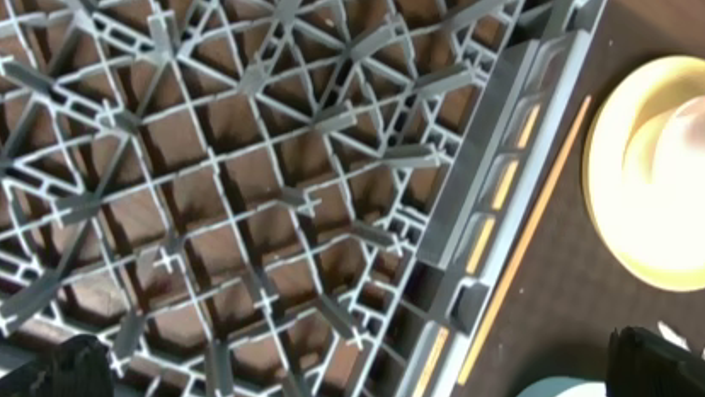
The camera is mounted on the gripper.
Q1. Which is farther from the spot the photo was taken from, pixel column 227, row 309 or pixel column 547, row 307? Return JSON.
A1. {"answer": "pixel column 547, row 307"}

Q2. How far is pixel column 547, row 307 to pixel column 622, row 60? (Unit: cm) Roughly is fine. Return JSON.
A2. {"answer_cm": 21}

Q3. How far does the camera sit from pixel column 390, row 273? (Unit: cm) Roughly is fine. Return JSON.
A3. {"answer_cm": 39}

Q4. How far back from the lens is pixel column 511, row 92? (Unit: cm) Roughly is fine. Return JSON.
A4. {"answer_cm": 37}

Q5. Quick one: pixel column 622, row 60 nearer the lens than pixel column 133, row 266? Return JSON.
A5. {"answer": false}

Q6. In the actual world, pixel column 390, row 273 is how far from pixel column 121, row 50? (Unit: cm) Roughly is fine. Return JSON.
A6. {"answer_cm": 23}

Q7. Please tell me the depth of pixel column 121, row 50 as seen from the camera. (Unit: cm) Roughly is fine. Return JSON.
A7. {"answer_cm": 34}

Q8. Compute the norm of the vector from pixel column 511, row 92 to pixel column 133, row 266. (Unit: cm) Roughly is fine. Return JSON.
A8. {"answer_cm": 27}

